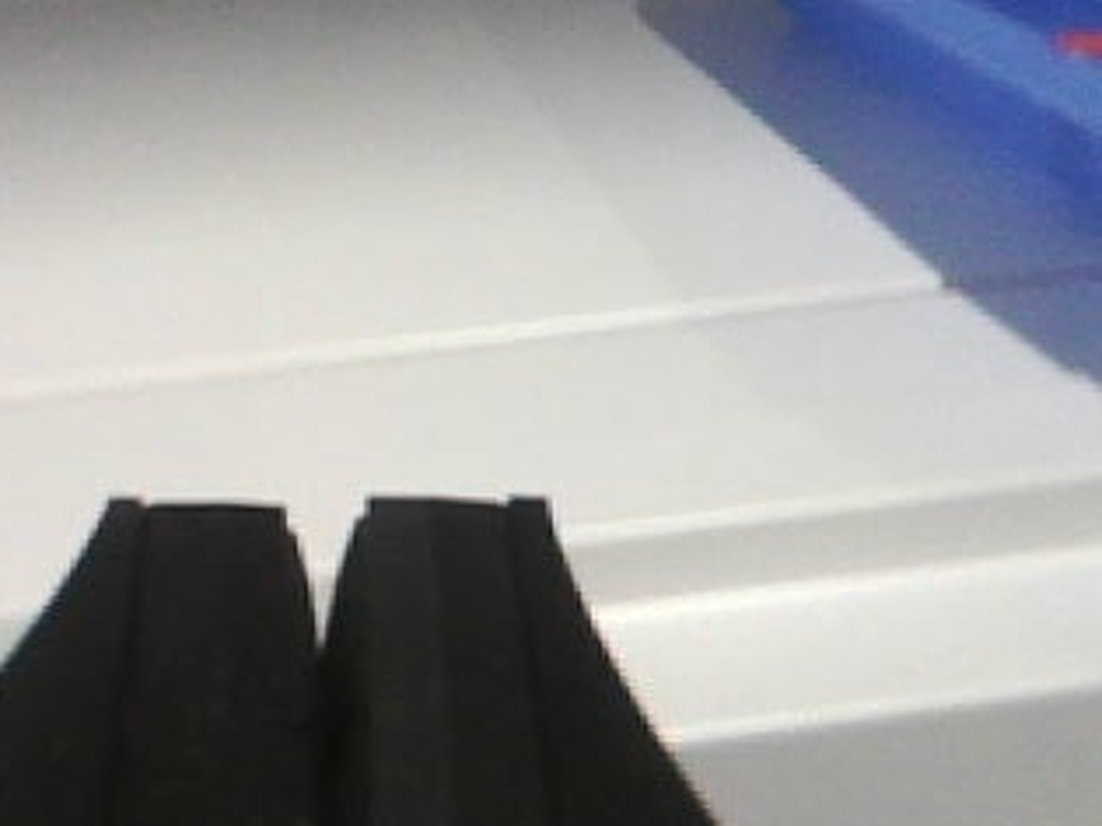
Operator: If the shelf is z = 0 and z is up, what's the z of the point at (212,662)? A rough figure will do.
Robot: 5 cm
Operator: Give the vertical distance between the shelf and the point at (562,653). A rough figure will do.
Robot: 5 cm
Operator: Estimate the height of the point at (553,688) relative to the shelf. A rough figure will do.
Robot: 5 cm
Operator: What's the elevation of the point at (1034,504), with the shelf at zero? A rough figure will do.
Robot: 0 cm
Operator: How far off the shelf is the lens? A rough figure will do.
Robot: 11 cm
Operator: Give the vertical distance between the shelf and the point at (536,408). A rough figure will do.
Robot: 0 cm
